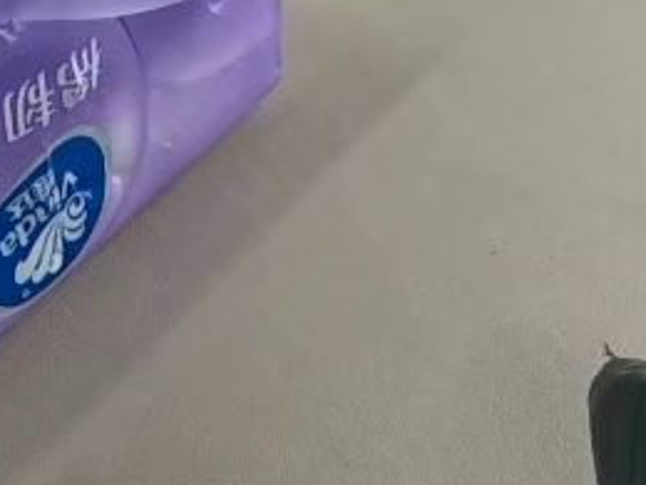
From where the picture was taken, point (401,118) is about 0.202 meters away.
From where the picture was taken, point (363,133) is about 0.199 meters away.
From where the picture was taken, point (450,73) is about 0.212 meters away.
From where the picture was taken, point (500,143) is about 0.198 meters away.
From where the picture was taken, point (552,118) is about 0.203 meters away.
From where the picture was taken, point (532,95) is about 0.207 meters away.
